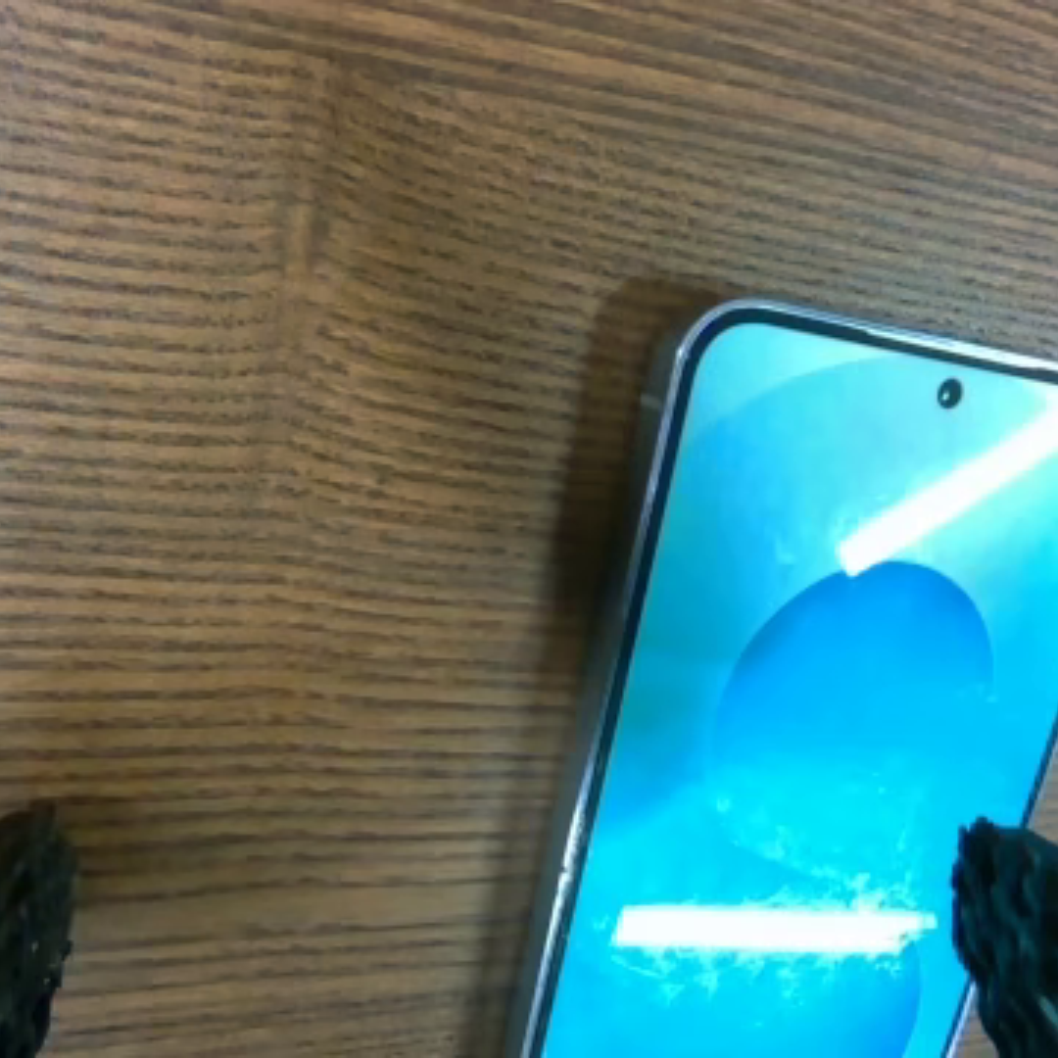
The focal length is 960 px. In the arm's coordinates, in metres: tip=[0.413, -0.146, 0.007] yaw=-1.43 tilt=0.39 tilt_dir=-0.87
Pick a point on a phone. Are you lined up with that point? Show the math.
Phone: at (897, 471)
Spot straight below the gripper: (470, 781)
Gap right in the image ≈ 0.049 m
Gap up in the image ≈ 0.037 m
Image right, in the arm's axes = (cos(yaw), sin(yaw)) = (cos(-1.43), sin(-1.43)) = (0.140, -0.990)
Image up, in the arm's axes = (-sin(yaw), cos(yaw)) = (0.990, 0.140)
Move = gap right × image right + gap up × image up = 0.049 × (0.140, -0.990) + 0.037 × (0.990, 0.140) = (0.043, -0.043) m
Goal = tip + move = (0.413, -0.146) + (0.043, -0.043) = (0.456, -0.189) m
Length of the move = √(0.043² + (-0.043)²) = 0.061 m
Lined up (within 0.02 m)? 0.061 ≥ 0.02, so no
